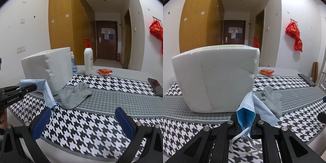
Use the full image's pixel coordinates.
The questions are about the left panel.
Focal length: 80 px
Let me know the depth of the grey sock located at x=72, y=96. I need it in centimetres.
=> 26 cm.
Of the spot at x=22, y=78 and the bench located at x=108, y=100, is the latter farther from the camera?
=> Nope.
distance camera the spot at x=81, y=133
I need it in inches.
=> 6 in.
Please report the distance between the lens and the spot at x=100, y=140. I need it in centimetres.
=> 13 cm.
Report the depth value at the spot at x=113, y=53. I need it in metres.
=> 3.37 m.
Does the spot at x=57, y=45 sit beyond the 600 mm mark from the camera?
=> Yep.
